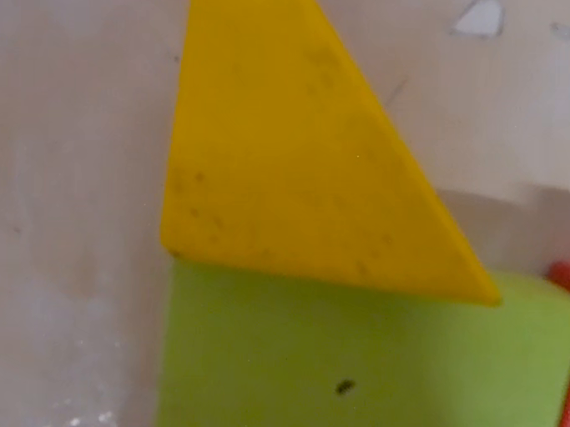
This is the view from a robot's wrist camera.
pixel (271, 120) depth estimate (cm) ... 6.4
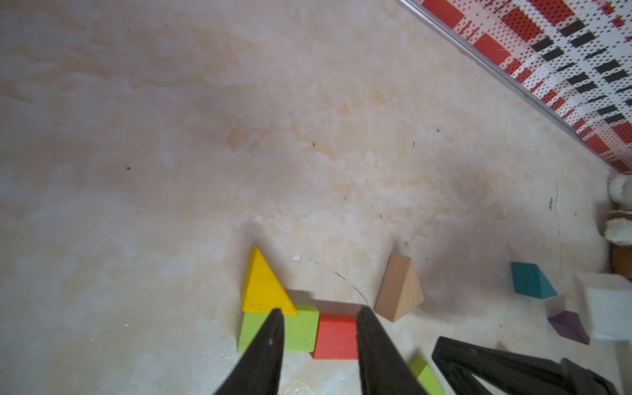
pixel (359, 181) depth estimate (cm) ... 23.1
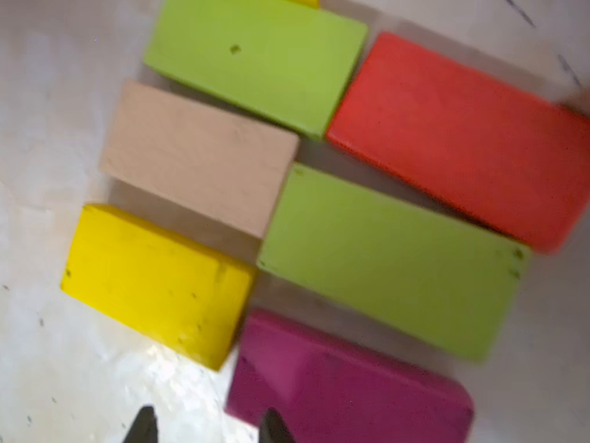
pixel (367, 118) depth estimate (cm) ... 11.2
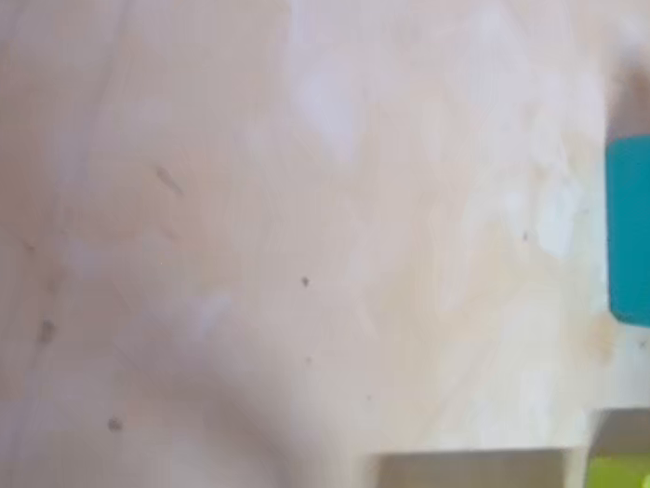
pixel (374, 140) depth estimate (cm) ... 11.1
